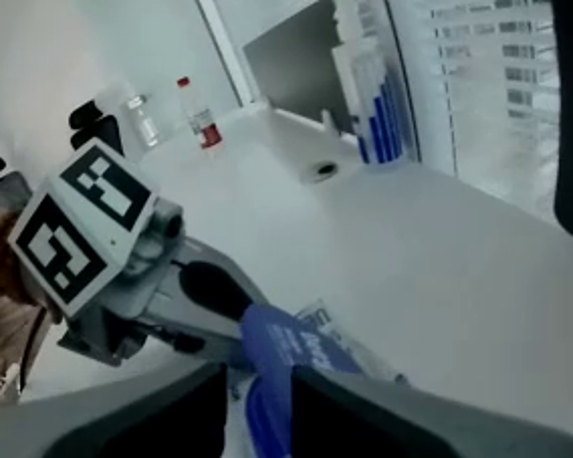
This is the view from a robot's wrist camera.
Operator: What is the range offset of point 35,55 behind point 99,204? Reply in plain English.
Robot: Relative to the camera, point 35,55 is deeper than point 99,204 by 58.7 in.
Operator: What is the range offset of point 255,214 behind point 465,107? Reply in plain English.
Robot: Relative to the camera, point 255,214 is deeper than point 465,107 by 5.4 in.
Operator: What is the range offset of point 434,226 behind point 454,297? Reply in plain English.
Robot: Relative to the camera, point 434,226 is deeper than point 454,297 by 2.9 in.
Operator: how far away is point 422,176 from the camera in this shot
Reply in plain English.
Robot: From the lens, point 422,176 is about 14.9 in away.
